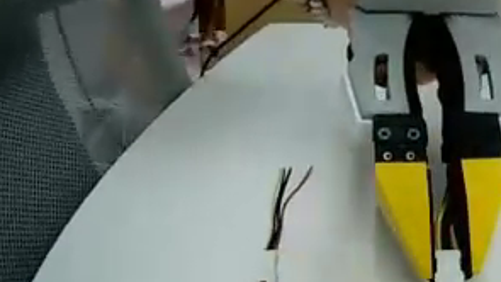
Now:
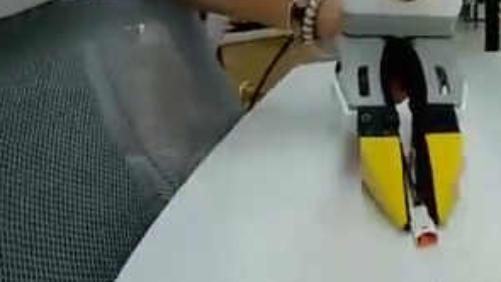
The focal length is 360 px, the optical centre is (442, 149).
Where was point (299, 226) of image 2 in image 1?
[184, 237]
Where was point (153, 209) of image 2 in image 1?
[90, 185]
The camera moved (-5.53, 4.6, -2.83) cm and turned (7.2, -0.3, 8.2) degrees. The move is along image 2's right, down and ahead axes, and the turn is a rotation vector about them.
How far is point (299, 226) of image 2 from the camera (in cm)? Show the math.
Same point in image 1: (184, 237)
Lens distortion: too large to triangulate
Depth by eye ≈ 17.5 cm
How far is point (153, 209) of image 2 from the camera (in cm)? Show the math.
Same point in image 1: (90, 185)
Lens distortion: too large to triangulate
Depth by eye ≈ 20.4 cm
